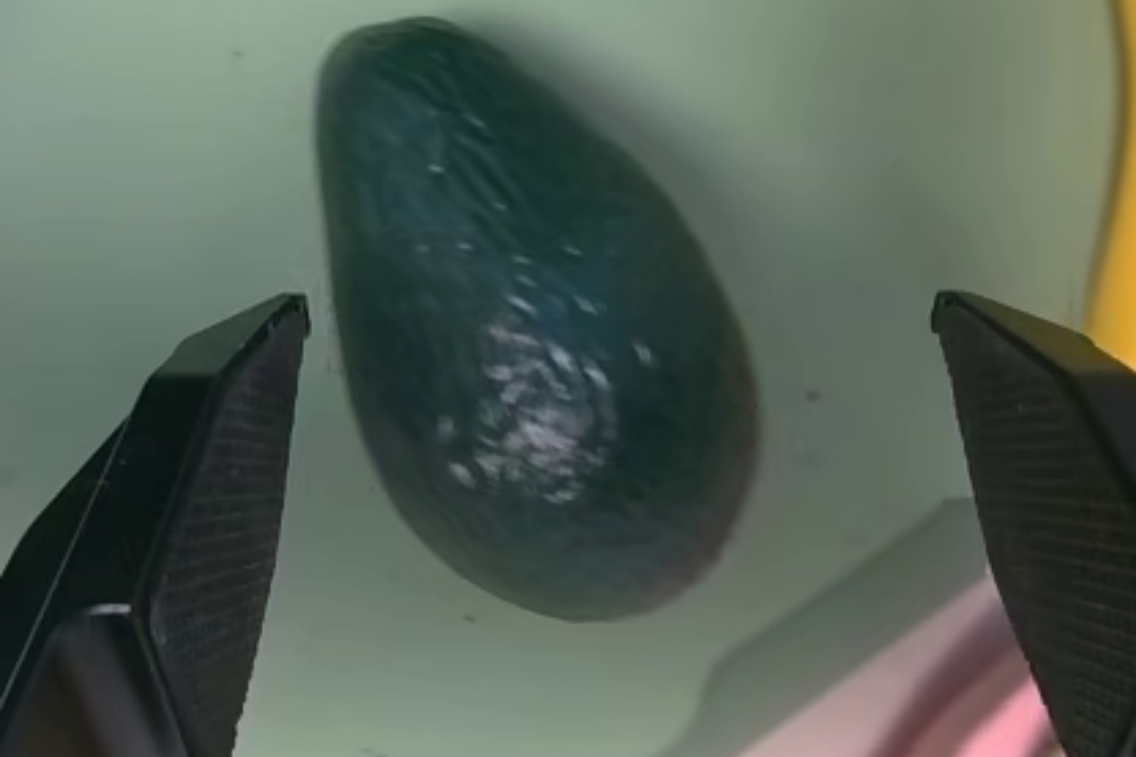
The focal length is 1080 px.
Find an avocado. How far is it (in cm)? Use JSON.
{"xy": [533, 337], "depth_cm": 14.1}
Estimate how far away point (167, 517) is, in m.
0.085
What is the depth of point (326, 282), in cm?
17.7
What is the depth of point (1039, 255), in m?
0.213
